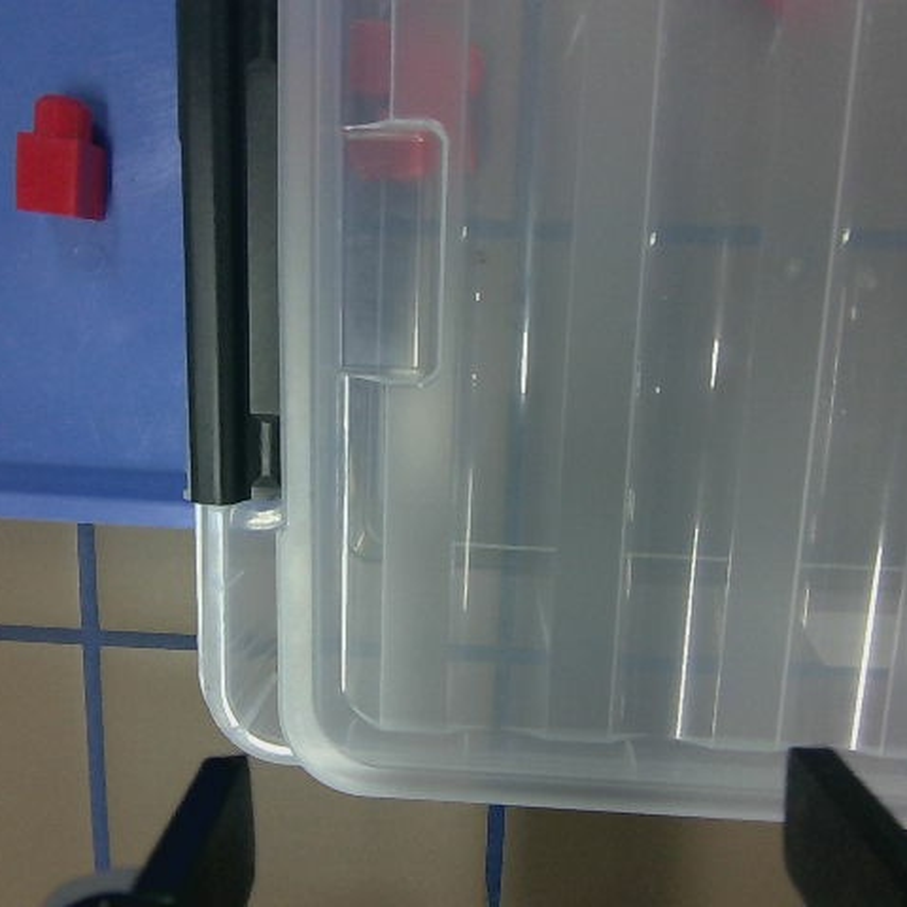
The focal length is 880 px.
The forward distance from the fingertips along the tool axis to the lid at pixel (10, 386) is 0.323 metres.
The along-axis distance from the fingertips to the red block at pixel (59, 165) works out to 0.283 metres.
For the jaws to point directly at the lid at pixel (10, 386), the camera frame direction is up.
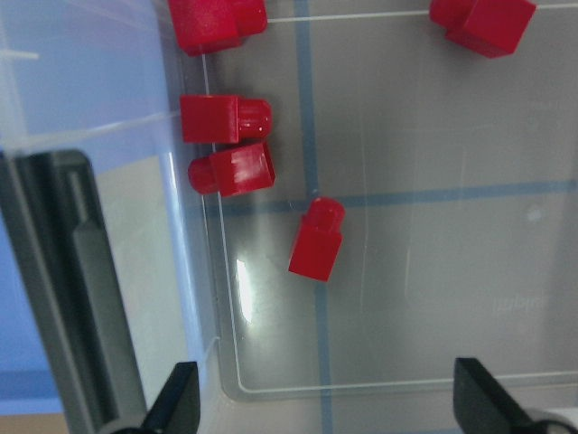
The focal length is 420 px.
The forward distance from the fingertips along the tool axis to the red block at pixel (318, 243) is 0.143 metres.
For the jaws to point directly at the red block at pixel (318, 243), the camera frame direction is up.
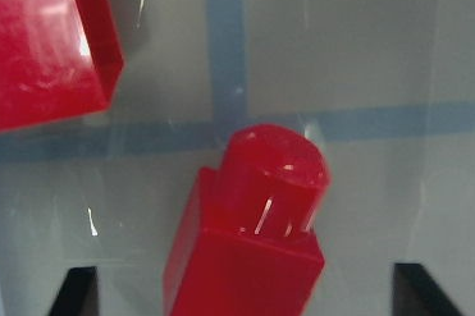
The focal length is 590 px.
For the jaws to point directly at the red block at pixel (9, 50), the camera frame direction is up.
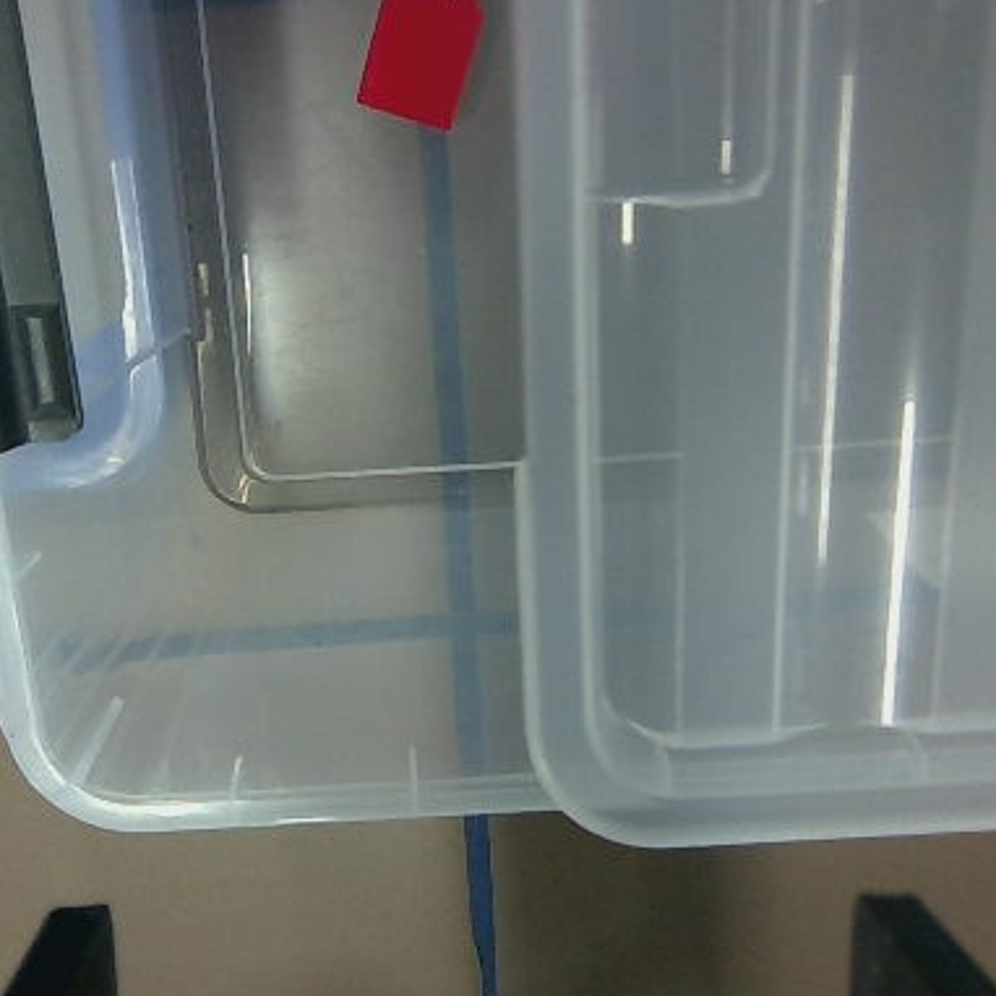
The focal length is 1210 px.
For the jaws to point directly at the red block at pixel (431, 19), the camera frame direction is up.
